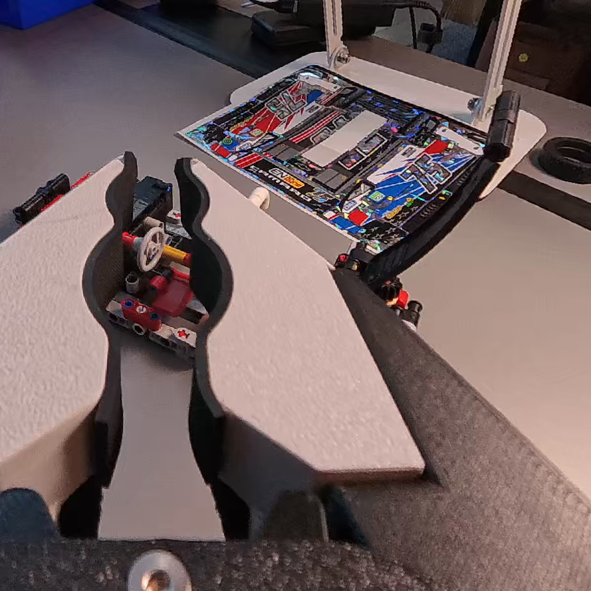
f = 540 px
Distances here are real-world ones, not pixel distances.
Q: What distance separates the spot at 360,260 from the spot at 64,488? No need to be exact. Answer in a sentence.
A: The estimated distance from the spot at 64,488 to the spot at 360,260 is 21 cm.
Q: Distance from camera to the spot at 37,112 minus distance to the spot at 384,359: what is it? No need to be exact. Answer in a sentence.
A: Relative to the spot at 384,359, the spot at 37,112 is further back by 33 cm.
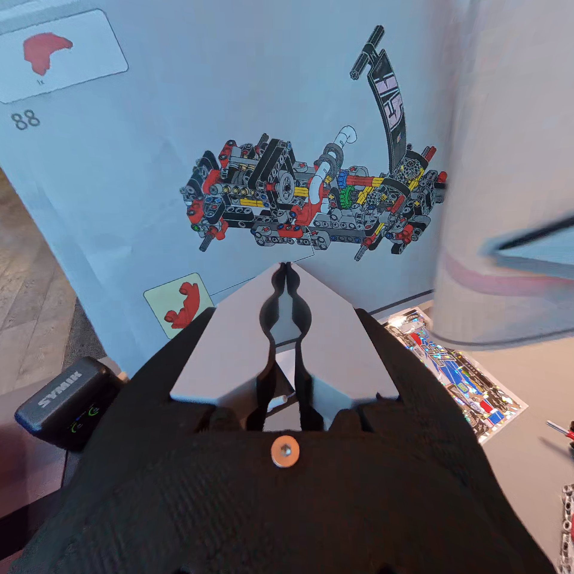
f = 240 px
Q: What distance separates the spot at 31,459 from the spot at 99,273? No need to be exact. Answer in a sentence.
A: The estimated distance from the spot at 99,273 to the spot at 31,459 is 29 cm.
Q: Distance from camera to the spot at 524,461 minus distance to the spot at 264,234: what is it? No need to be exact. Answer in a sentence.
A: Relative to the spot at 264,234, the spot at 524,461 is further back by 11 cm.
